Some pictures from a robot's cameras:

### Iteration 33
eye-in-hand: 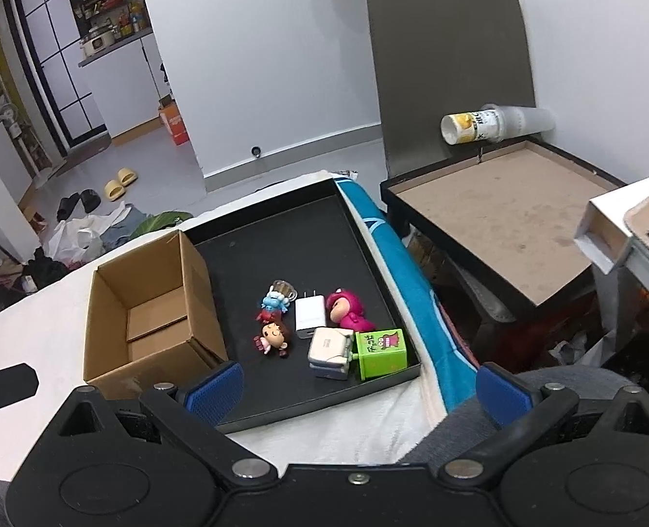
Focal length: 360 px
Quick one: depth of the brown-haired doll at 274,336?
0.42 m

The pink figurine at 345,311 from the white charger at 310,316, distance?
0.05 m


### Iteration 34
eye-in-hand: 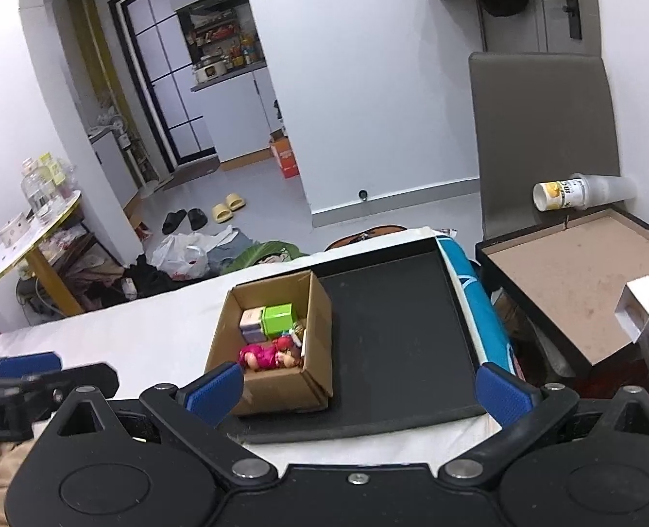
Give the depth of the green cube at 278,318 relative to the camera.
0.59 m

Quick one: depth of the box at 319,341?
0.51 m

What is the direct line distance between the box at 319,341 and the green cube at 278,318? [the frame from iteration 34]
0.11 m

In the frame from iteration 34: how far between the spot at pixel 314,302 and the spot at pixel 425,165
1.32 m

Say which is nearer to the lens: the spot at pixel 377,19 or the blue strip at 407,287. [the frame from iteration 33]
the blue strip at 407,287

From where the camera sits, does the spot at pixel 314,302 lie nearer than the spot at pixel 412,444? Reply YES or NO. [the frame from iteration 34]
NO

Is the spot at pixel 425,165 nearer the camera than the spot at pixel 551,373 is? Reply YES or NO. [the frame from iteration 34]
NO

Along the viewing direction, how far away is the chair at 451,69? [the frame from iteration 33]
0.65 m

